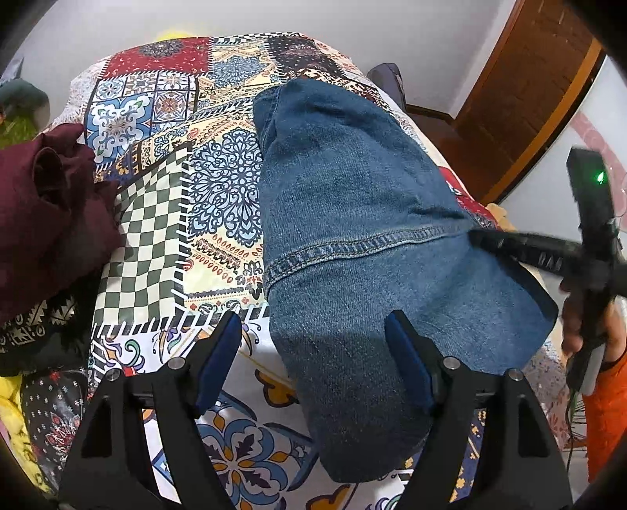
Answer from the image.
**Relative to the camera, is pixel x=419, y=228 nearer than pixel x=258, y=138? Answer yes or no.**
Yes

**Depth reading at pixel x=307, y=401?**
4.4 inches

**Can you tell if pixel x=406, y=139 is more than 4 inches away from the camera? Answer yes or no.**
Yes

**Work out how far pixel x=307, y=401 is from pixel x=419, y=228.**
5.3 inches

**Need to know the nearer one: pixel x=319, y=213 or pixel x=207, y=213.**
Pixel x=319, y=213

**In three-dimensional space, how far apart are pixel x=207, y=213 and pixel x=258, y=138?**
4.1 inches

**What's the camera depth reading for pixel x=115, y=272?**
6.3 inches

